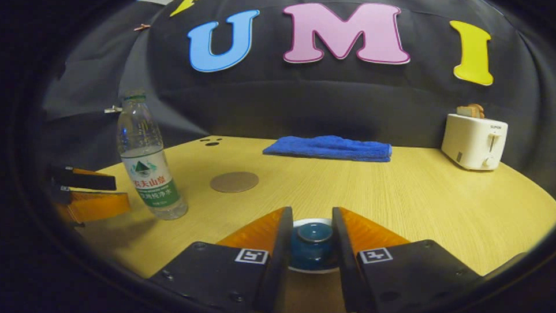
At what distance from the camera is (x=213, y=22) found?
53.9cm

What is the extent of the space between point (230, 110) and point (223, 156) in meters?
0.270

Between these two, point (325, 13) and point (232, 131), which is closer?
point (325, 13)

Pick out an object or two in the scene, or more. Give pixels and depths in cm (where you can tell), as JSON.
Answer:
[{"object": "white toaster", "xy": [474, 141]}, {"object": "round coaster", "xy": [234, 181], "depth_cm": 39.0}, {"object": "teacup lid", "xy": [314, 233]}]

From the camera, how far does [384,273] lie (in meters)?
0.049

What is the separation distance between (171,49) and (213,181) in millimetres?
807

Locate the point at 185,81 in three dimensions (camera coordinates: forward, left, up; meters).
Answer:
(0.719, 0.446, 0.373)

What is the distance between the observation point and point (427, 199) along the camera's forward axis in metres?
0.237

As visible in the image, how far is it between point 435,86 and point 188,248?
26.75 inches

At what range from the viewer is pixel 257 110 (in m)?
0.672

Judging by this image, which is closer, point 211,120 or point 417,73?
point 417,73

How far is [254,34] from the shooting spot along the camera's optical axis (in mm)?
526

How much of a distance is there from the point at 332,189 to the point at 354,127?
335mm

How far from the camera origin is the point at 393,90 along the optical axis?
455 mm

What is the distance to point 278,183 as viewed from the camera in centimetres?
37.4

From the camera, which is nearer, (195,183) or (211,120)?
(195,183)

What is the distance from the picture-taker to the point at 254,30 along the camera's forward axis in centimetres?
51.6

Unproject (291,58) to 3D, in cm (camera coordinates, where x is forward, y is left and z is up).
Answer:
(52.5, -3.3, 36.0)
